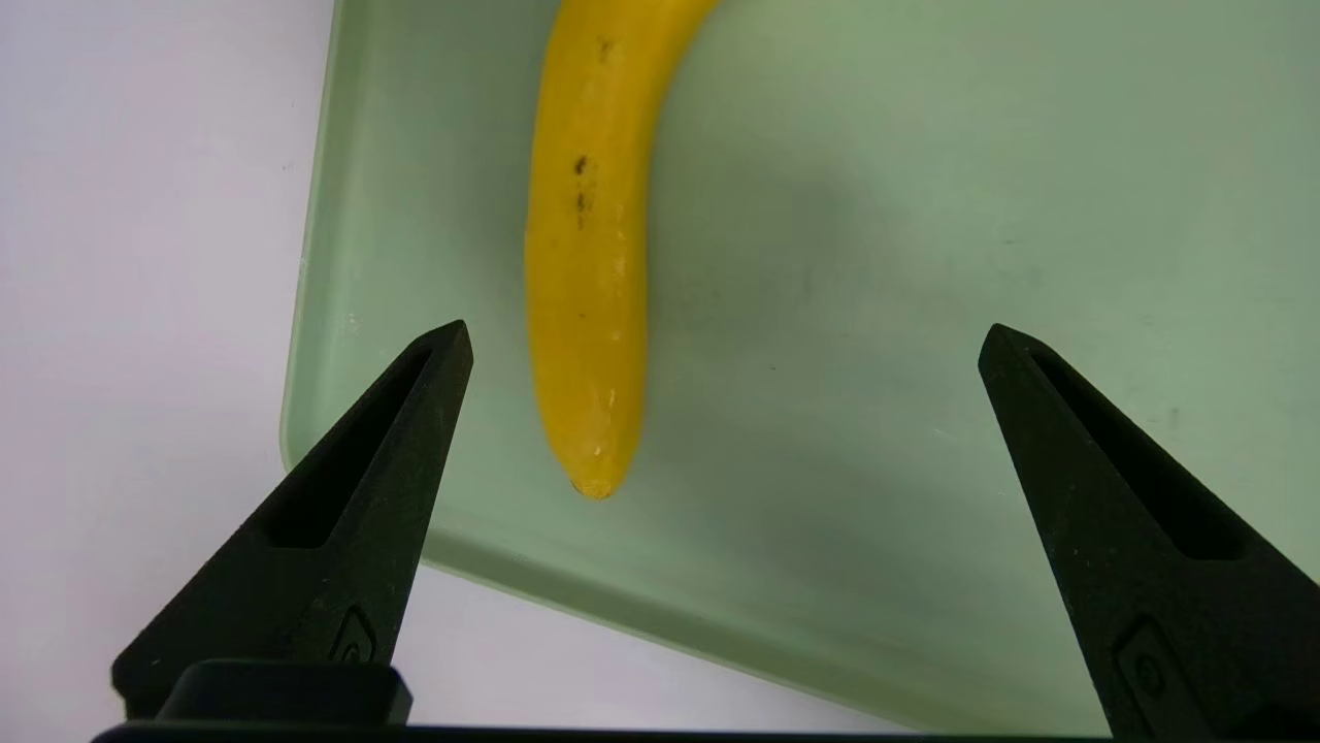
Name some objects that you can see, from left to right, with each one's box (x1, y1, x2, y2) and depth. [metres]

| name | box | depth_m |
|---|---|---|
| green tray | [282, 0, 1320, 734] | 0.213 |
| yellow banana | [525, 0, 718, 498] | 0.166 |

